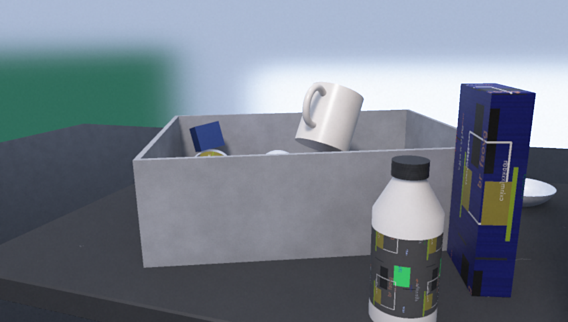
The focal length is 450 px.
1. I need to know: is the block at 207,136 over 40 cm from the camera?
Yes.
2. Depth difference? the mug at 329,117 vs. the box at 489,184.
About 19.5 cm.
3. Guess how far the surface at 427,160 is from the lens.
About 35.6 cm.
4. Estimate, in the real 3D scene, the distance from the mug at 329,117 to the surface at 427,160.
About 24.5 cm.
